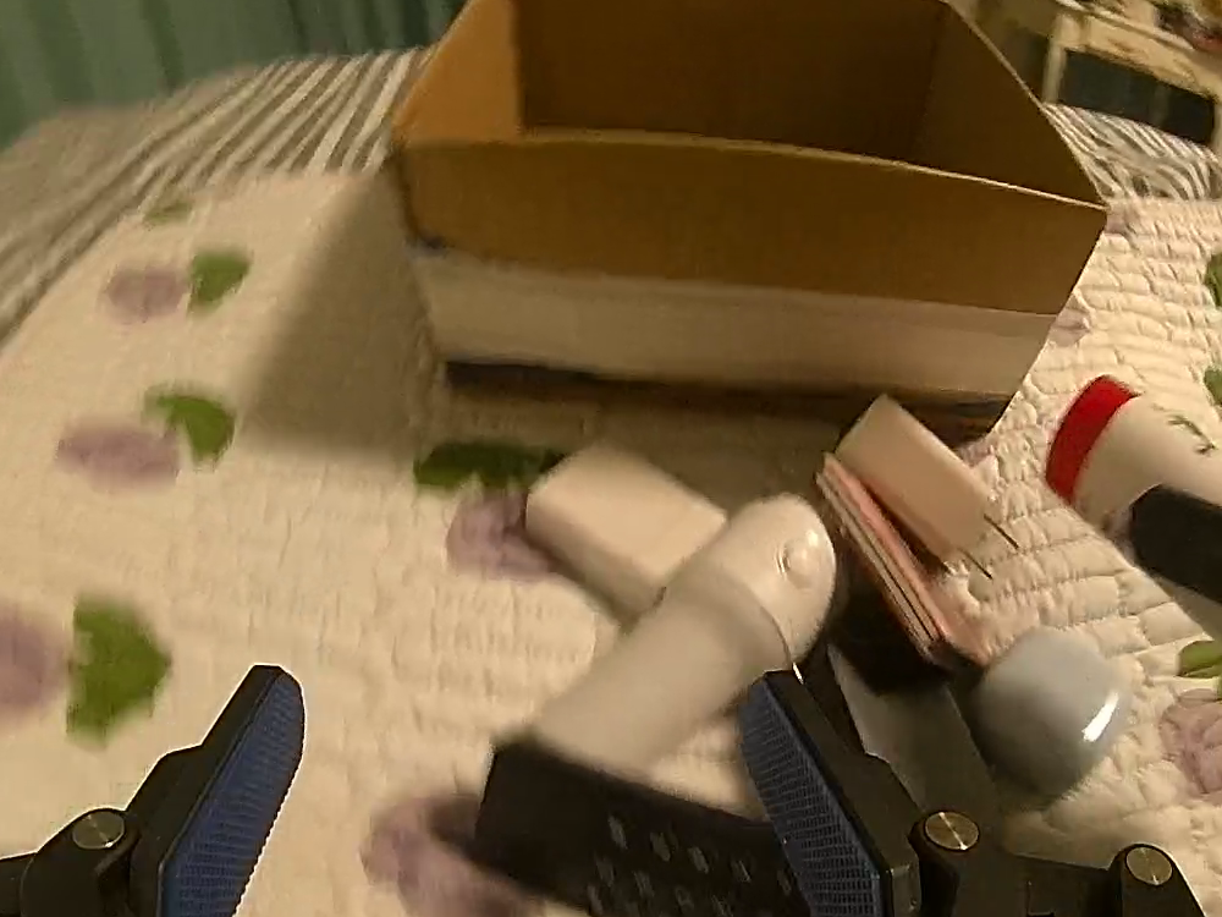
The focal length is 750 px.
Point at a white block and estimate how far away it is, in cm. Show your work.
Pixel: (622, 517)
Opposite edges: (571, 572), (660, 471)
Size in pixels = √((660 - 571)² + (572 - 471)²) = 135 px
Actual size ≈ 4.3 cm
Distance = focal length × actual size / size in pixels = 750 × 4.3 / 135 = 23.9 cm
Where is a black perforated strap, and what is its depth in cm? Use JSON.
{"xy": [647, 860], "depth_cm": 14.6}
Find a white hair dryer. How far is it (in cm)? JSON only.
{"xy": [708, 627], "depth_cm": 18.6}
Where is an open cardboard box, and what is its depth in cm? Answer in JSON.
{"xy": [744, 224], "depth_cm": 19.2}
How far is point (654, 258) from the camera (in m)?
0.207
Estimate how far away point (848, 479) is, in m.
0.196
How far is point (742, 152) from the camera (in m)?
0.177
